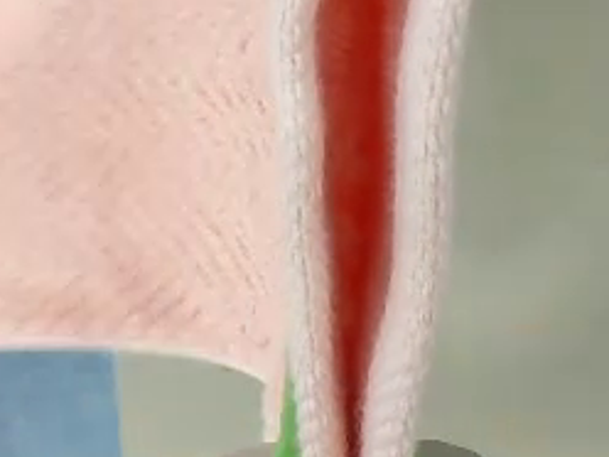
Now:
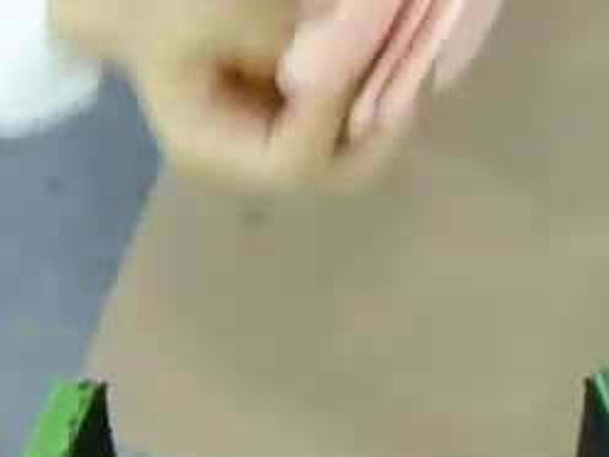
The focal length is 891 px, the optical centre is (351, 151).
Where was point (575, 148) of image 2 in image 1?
[562, 187]
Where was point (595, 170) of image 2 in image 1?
[595, 206]
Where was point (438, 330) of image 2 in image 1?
[477, 430]
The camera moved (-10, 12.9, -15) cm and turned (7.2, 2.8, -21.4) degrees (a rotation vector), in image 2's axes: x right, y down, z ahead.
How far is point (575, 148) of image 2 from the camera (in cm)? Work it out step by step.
In image 1: (562, 187)
Lens distortion: small
With the camera's turn undone = (562, 187) rotated by (-7.2, -2.8, 21.4) degrees = (472, 364)
Disparity in y = 364 - 148 = 216 px
Pixels from centre = 364 - 151 = 213 px
Depth = (focal length * move down - pixels from centre * move ahead) / disparity = (891 * 12.9 - 213 * (-15)) / 216 = (11493.9 - (-3195)) / 216 = 14688.9 / 216 = 68.0 cm
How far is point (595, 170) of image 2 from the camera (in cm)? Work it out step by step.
In image 1: (595, 206)
Lens distortion: too large to triangulate
Depth by eye: about 67.0 cm
